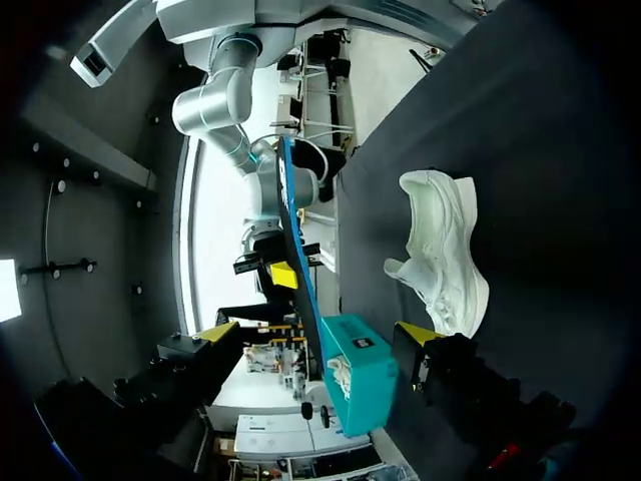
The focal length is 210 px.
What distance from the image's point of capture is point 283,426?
2.218 meters

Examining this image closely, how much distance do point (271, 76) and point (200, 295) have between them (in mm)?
4272

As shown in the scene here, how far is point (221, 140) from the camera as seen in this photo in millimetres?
506

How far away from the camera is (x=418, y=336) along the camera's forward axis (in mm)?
75

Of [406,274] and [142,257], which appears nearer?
[406,274]

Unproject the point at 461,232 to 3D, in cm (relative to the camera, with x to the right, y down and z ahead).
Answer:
(20.4, -1.8, 25.4)

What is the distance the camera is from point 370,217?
68.1 cm

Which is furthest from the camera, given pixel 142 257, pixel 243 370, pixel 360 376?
pixel 243 370

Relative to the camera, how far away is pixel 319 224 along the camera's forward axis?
327.5cm

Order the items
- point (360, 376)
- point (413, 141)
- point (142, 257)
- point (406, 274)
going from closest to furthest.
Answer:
point (406, 274) < point (413, 141) < point (360, 376) < point (142, 257)

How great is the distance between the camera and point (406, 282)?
9.62 inches

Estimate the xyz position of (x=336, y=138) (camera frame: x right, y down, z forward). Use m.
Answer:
(0.300, -1.859, 3.348)

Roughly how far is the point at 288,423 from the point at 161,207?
3.740m

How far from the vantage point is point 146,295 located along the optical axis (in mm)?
2405

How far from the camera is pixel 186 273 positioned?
2.636 metres

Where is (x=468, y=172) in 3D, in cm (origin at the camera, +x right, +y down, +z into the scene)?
(24.6, -12.0, 27.0)

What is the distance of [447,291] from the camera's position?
0.806 feet

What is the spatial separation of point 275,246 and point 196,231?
328.4 cm

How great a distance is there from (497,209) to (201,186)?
11.944 feet

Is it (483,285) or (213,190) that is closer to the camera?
(483,285)

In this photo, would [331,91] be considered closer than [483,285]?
No

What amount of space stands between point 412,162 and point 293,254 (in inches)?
15.12

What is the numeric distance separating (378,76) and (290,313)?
3019 mm
